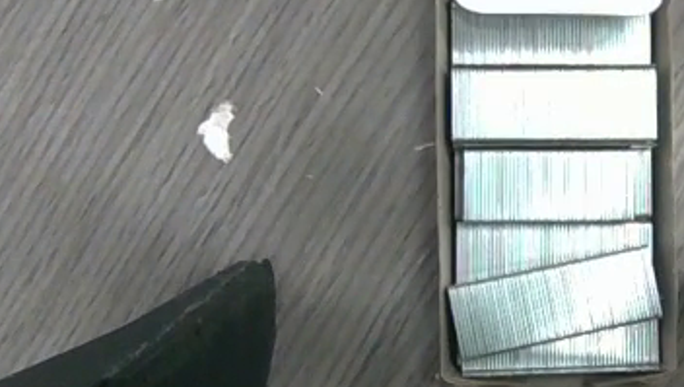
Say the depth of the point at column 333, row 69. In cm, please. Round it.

Roughly 16 cm.

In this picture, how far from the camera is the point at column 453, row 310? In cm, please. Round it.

Roughly 14 cm.

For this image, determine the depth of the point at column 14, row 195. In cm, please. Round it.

Roughly 16 cm.

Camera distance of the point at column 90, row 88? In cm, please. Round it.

Roughly 16 cm.

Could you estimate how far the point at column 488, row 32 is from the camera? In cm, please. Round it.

Roughly 14 cm.

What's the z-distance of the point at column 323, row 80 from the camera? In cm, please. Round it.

Roughly 16 cm.

